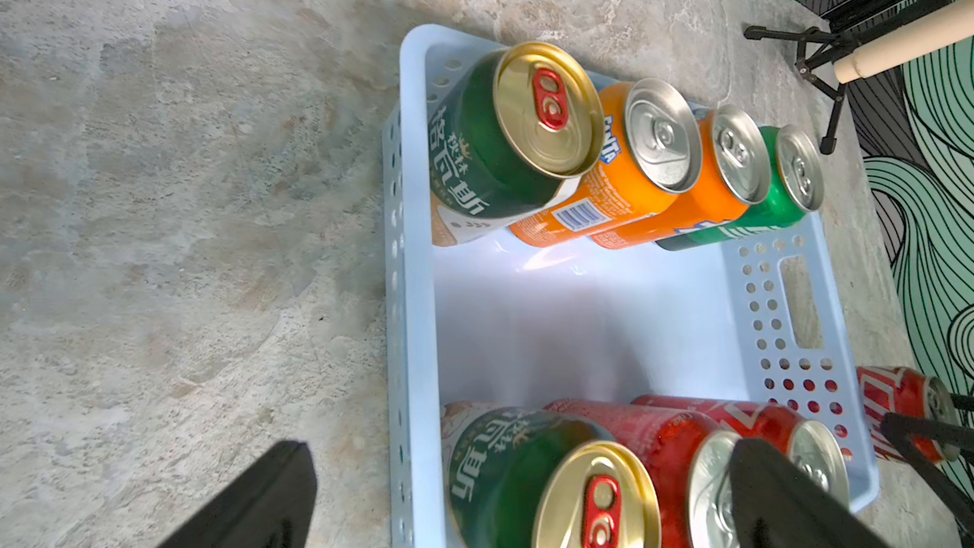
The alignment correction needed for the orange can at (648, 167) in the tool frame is 0.06 m to the right and 0.01 m up.
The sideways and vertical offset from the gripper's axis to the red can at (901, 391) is 0.28 m to the right and 0.17 m down.
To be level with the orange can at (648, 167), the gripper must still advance 0.13 m.
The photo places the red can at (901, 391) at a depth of 0.32 m.
